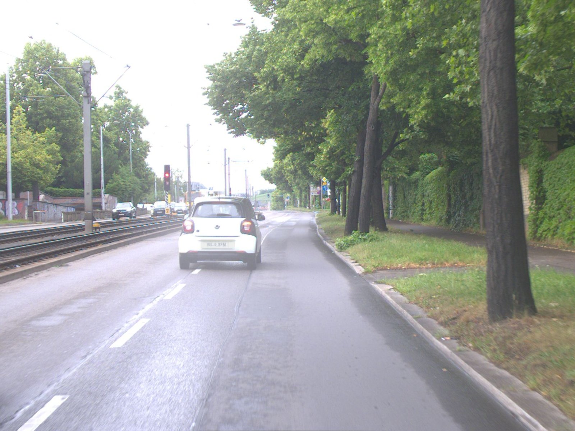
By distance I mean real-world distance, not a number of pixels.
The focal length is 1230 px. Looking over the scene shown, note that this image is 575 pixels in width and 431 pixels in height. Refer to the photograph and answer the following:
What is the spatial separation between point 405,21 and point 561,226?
6.72 m

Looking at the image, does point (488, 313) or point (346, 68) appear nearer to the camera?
point (488, 313)

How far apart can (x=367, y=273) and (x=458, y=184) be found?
2775 centimetres

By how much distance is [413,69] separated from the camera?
31.1 metres

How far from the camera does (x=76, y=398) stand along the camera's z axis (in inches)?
367

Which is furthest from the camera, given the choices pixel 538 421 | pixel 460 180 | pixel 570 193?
pixel 460 180

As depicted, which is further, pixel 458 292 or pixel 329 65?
pixel 329 65

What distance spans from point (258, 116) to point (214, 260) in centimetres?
1862

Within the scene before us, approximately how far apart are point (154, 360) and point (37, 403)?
95.1 inches

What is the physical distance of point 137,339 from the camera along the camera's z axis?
1315cm

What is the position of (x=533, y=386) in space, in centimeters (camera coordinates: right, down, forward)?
(183, 127, 919)

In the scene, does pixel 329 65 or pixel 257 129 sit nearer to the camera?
pixel 329 65

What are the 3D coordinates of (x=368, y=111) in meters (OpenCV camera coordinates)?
(2.63, -3.32, 39.75)

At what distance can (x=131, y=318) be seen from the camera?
50.7ft

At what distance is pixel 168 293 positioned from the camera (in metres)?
19.3

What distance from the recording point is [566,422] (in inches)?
316

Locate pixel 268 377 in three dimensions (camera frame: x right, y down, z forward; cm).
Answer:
(-16, 136, 1042)

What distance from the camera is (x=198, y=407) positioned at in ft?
29.4

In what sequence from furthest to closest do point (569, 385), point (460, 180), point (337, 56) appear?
point (460, 180), point (337, 56), point (569, 385)

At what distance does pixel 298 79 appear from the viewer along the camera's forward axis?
39227mm

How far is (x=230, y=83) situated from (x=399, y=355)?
3251 cm

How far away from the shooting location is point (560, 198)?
32864 millimetres

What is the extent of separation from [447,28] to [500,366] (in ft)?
71.8
